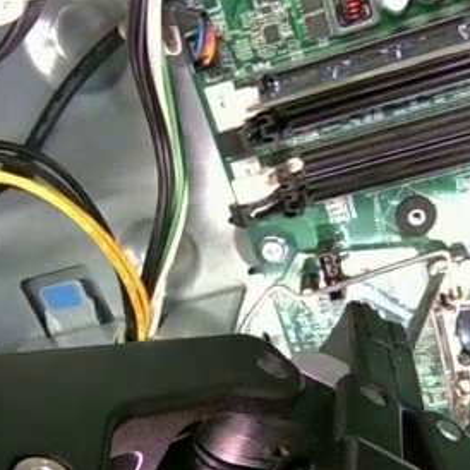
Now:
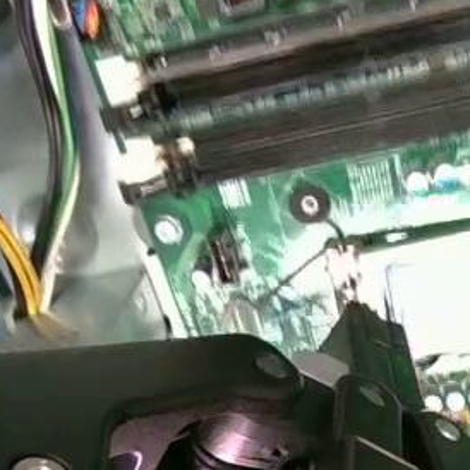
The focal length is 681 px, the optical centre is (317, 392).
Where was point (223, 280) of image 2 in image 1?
[330, 296]
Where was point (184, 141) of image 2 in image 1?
[294, 161]
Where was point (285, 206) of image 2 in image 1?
[392, 220]
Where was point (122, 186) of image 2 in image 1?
[233, 207]
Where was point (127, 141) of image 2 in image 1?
[234, 164]
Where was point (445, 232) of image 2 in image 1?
out of view
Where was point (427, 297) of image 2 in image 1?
out of view
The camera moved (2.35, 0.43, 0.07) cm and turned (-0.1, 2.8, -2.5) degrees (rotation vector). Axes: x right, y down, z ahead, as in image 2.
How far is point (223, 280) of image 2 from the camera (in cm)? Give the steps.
Match in image 1: (330, 296)
Lens distortion: small
Without the rotation = (330, 296) rotated by (0.1, -2.8, 2.5) degrees = (301, 295)
Shift in x = 301 - 223 = 78 px
Pixels from centre = 301 - 317 = -16 px
Depth = (focal length * move right - pixels from centre * move ahead) / shift = (681 * 2.35 - (-16) * 0.07) / 78 = (1600.35 - (-1.12)) / 78 = 1601.47 / 78 = 20.5 cm
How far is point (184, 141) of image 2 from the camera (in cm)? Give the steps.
Match in image 1: (294, 161)
Lens distortion: small
Without the rotation = (294, 161) rotated by (0.1, -2.8, 2.5) degrees = (271, 158)
Shift in x = 271 - 184 = 87 px
Pixels from centre = 271 - 317 = -46 px
Depth = (focal length * move right - pixels from centre * move ahead) / shift = (681 * 2.35 - (-46) * 0.07) / 87 = (1600.35 - (-3.22)) / 87 = 1603.57 / 87 = 18.4 cm
